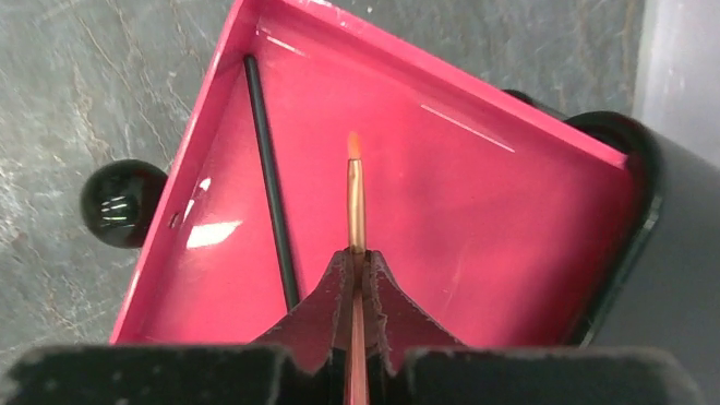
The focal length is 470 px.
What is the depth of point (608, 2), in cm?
33.2
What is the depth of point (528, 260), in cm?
19.6
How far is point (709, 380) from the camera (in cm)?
19.4
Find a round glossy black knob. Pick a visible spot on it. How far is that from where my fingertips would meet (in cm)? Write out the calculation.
Where the fingertips would meet: pixel (359, 260), depth: about 15.0 cm
Round glossy black knob: pixel (120, 193), depth: about 15.1 cm
Ahead = object depth - fingertip depth = 15.1 - 15.0 = 0.1 cm
Right of the fingertips: about -7.7 cm
Down from the fingertips: about -2.1 cm
Total distance = sqrt(ahead^2 + right^2 + down^2) = sqrt(0.1^2 + (-7.7)^2 + (-2.1)^2) = 8.0 cm
